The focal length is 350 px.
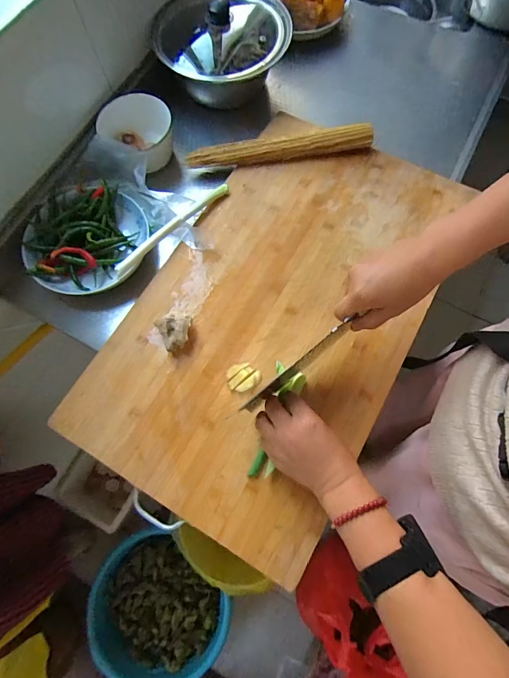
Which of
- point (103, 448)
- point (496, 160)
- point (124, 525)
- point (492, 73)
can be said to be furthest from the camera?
point (496, 160)

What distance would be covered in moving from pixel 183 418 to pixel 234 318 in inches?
6.35

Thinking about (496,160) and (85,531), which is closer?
(85,531)

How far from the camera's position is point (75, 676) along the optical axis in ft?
3.388

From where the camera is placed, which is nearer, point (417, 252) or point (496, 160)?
point (417, 252)

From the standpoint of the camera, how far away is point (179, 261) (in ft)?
1.815

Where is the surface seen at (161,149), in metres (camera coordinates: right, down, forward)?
(-0.155, -0.315, 0.575)

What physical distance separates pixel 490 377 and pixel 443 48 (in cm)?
73.4

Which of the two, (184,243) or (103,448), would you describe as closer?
(103,448)

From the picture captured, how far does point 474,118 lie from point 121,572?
1.370m

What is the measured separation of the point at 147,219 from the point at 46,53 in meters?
0.353

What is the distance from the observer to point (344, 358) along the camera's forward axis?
49.4 cm

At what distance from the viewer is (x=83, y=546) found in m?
1.116

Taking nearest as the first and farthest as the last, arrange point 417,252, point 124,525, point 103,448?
point 417,252
point 103,448
point 124,525

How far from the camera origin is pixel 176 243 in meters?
0.587

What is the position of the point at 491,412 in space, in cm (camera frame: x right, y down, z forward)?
(22.6, 7.0, 33.0)

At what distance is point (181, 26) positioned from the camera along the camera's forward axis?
65.3 cm

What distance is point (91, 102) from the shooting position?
673 millimetres

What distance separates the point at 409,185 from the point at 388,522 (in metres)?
0.508

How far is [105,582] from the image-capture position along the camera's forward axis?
97.7cm

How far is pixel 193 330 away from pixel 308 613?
0.895m

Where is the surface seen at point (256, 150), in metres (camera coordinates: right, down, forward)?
(0.003, -0.318, 0.582)

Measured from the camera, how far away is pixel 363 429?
1.512ft
